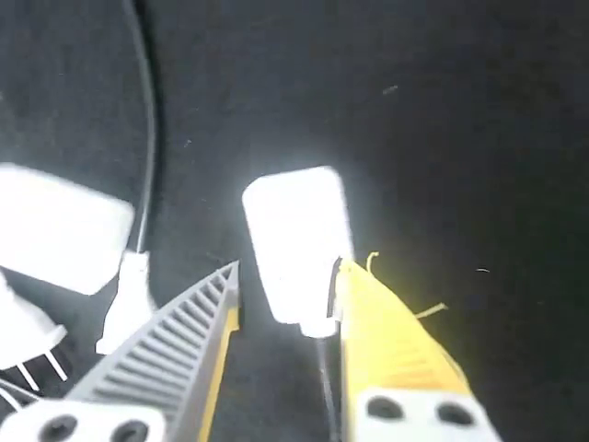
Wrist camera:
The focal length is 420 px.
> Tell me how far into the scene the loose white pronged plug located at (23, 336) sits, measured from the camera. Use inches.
Depth: 6 inches.
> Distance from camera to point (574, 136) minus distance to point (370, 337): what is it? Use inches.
Roughly 2 inches farther from the camera.
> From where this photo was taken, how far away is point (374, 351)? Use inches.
3 inches or so.
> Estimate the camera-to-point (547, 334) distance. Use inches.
Maybe 6 inches.
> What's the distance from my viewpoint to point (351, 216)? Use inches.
That's 6 inches.
